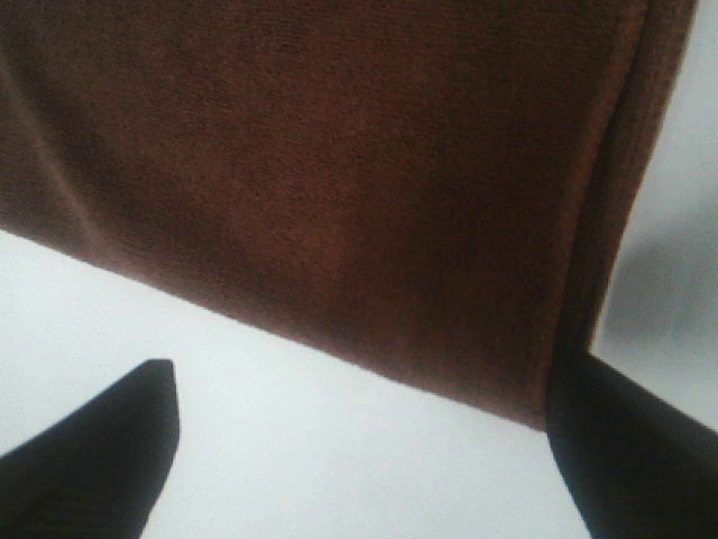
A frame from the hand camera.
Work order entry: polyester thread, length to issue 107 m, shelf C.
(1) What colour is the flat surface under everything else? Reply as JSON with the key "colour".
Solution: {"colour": "white"}
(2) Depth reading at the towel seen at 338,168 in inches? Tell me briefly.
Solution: Depth: 5.6 inches.
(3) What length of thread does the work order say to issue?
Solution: The work order says to issue 107 m of thread.
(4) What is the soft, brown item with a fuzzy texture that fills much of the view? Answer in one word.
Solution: Cloth
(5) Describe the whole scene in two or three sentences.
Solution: A brown, soft-looking cloth with a folded or hemmed edge lies on a plain white surface. Two dark, blurry gripper fingers reach in from the lower left and lower right corners.
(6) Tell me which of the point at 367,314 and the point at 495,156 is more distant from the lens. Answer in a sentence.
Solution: The point at 367,314 is more distant.
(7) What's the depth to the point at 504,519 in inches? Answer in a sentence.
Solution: I'd say 6.4 inches.
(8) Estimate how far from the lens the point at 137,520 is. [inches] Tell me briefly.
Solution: About 3.9 inches from the camera.
